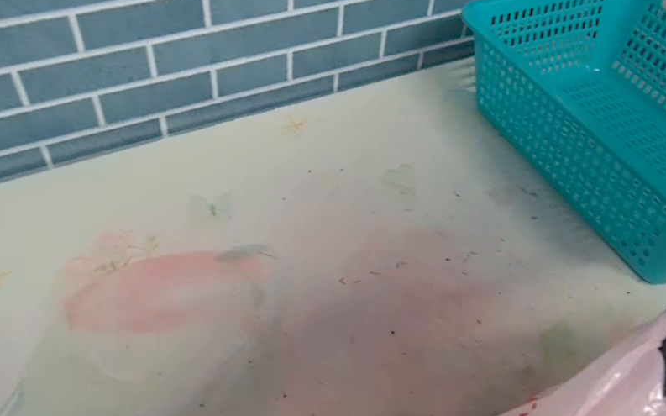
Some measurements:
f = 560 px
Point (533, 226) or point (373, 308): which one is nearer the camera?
point (373, 308)
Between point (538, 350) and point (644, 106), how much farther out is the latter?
~9.5 inches
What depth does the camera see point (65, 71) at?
~21.6 inches
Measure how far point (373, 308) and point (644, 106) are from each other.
~17.9 inches
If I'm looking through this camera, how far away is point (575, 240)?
~21.4 inches
